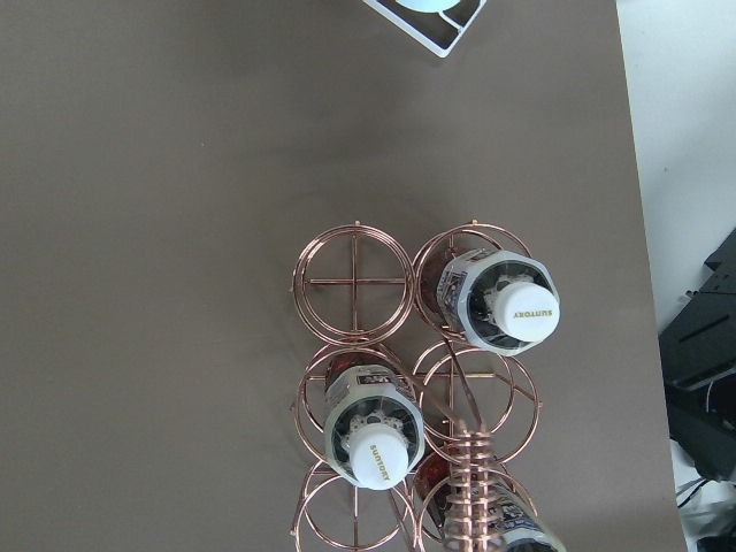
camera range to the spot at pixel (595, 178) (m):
0.502
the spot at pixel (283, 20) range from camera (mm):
492
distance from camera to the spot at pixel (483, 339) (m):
0.333
